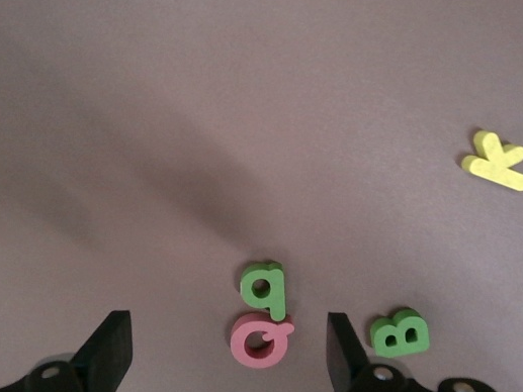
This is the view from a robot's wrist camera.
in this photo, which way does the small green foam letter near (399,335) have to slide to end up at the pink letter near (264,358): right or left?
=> left
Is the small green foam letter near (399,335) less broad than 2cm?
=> no
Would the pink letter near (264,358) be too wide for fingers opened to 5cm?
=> no
